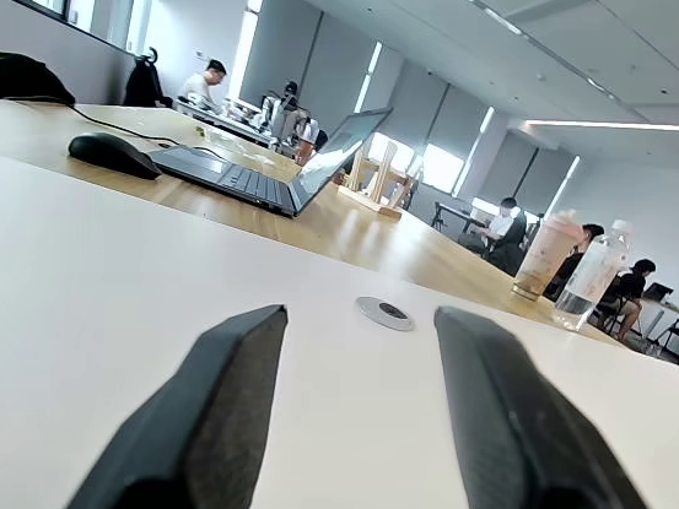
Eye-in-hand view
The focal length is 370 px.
<question>How far is the point at (236, 344) from me, looking through this camera (inches)? Digits only.</question>
<answer>2.8</answer>
<question>Calculate the distance from the cup at (544, 256) to the point at (210, 368). (in inches) Digits only.</question>
<answer>30.9</answer>
<question>Locate a black mouse and estimate the distance from the camera (inches).</question>
<answer>(113, 153), 17.1 inches</answer>
